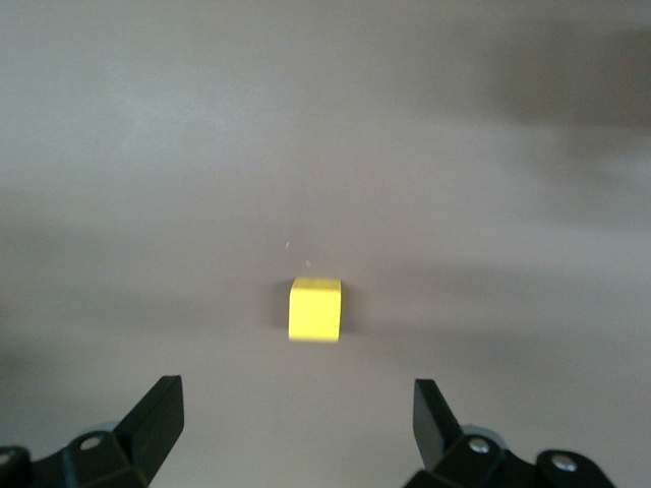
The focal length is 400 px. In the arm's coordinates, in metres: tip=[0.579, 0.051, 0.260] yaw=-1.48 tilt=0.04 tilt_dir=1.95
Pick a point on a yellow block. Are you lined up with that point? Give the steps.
Yellow block: pixel (315, 297)
Where the gripper would land: (325, 269)
Error right in the picture ≈ -0.007 m
Error up in the picture ≈ -0.016 m
Picture right, in the arm's axes = (cos(yaw), sin(yaw)) = (cos(-1.48), sin(-1.48)) = (0.091, -0.996)
Picture up, in the arm's axes = (-sin(yaw), cos(yaw)) = (0.996, 0.091)
Move = error right * picture right + error up * picture up = -0.007 * (0.091, -0.996) + (-0.016) * (0.996, 0.091) = (-0.017, 0.006) m
Target = tip + move = (0.579, 0.051) + (-0.017, 0.006) = (0.562, 0.057) m
Distance to move = sqrt((-0.017)^2 + 0.006^2) = 0.018 m
Lined up (within 0.02 m)? 0.018 < 0.02, so yes
